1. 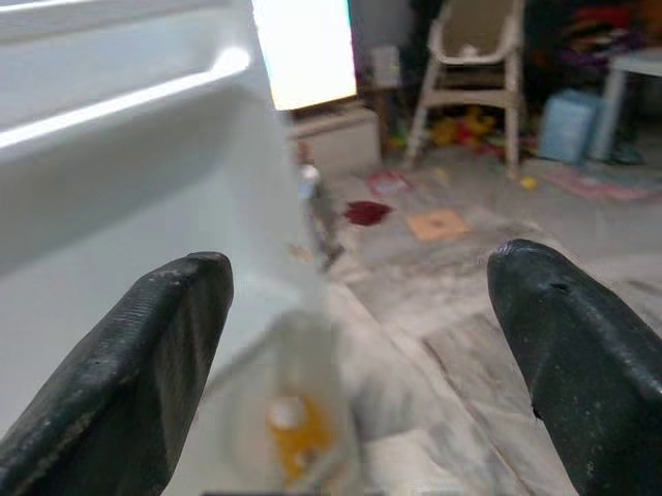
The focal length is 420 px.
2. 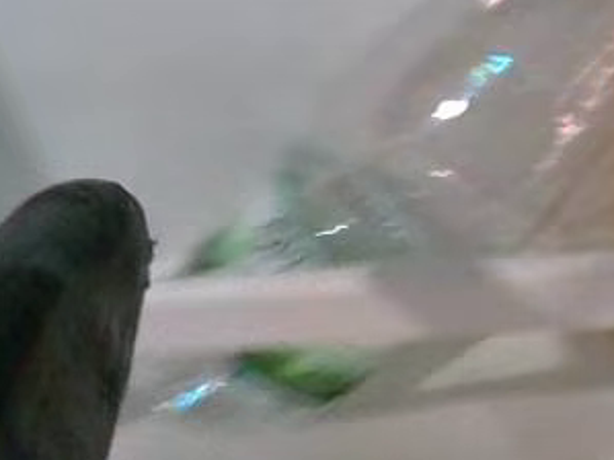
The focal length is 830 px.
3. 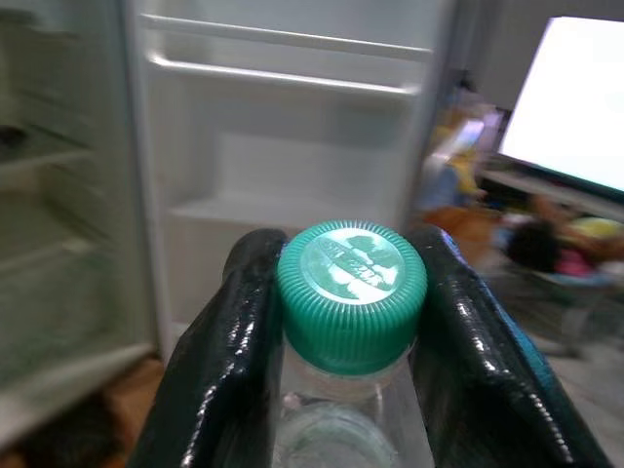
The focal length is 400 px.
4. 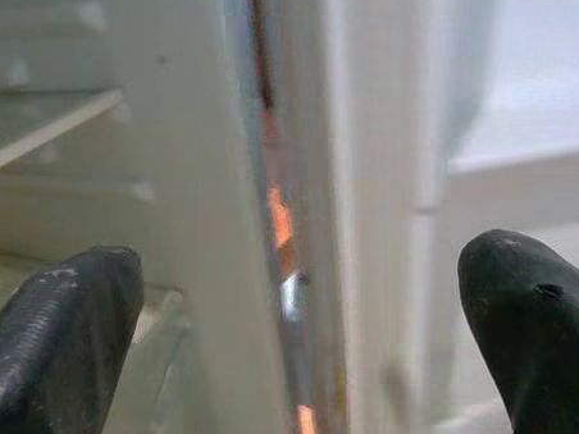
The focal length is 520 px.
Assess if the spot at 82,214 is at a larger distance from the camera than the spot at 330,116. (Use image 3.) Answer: Yes.
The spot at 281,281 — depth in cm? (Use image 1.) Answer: 45.5cm.
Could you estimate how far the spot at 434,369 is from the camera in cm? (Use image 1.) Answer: 111.4cm.
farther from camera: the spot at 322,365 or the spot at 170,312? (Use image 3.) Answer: The spot at 170,312.
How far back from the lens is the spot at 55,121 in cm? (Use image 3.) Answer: 76.5cm.
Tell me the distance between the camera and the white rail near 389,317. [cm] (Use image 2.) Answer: 15.8cm.
